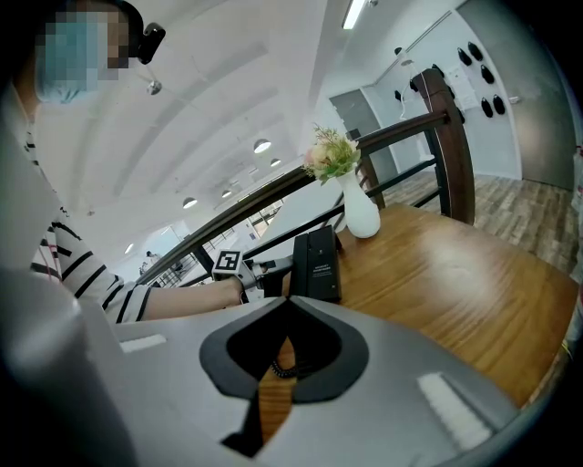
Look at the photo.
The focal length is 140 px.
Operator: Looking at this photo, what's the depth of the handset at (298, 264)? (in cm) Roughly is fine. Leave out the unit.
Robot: 35
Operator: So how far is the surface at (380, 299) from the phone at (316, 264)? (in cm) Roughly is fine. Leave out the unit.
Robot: 16
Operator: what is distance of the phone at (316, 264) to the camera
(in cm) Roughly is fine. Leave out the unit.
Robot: 33
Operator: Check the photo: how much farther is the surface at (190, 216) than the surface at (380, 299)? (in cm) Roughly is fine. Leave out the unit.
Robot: 513
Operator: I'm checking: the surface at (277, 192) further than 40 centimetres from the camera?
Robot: Yep
